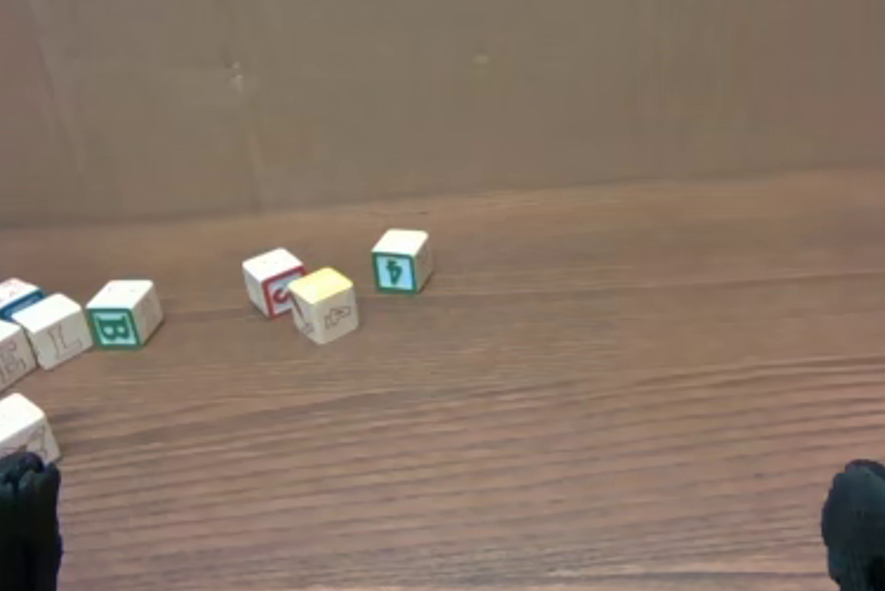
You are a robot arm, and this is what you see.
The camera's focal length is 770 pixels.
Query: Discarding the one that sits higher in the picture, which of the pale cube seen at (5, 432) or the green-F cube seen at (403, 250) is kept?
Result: The pale cube
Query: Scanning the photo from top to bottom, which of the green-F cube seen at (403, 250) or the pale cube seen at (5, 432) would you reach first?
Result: The green-F cube
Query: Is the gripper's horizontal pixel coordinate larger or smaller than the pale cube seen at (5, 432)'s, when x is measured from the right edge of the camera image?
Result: Smaller
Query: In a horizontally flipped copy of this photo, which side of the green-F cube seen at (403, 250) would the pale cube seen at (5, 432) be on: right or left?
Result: Right
